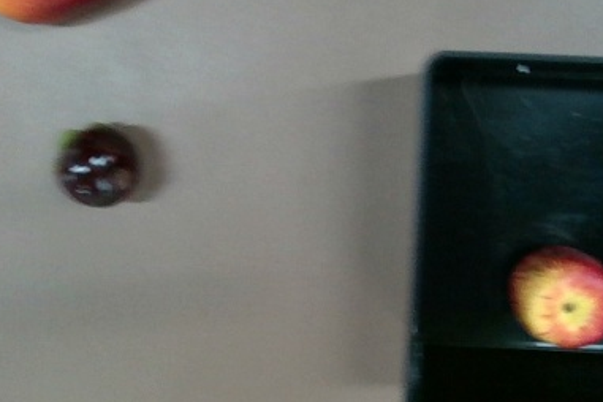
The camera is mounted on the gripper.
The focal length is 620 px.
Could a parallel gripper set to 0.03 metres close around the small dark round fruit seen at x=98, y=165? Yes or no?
No.
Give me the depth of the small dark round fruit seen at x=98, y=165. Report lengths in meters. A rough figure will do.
That's 0.44 metres.
